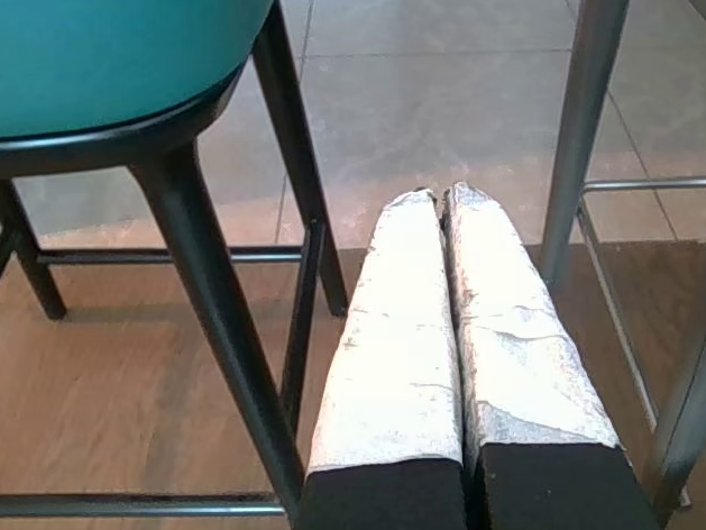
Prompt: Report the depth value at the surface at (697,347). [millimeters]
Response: The surface at (697,347) has a depth from the camera of 520 mm.

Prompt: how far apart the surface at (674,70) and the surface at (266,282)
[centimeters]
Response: The vector from the surface at (674,70) to the surface at (266,282) has a length of 94.0 cm.

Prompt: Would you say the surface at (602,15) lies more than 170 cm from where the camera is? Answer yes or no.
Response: No.

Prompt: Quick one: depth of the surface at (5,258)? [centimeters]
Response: The z-distance from the camera to the surface at (5,258) is 85.8 cm.

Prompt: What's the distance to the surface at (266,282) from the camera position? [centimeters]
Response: From the lens, the surface at (266,282) is about 107.1 cm away.

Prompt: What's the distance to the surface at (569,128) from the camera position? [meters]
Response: Seen from the camera, the surface at (569,128) lies at a depth of 0.852 m.

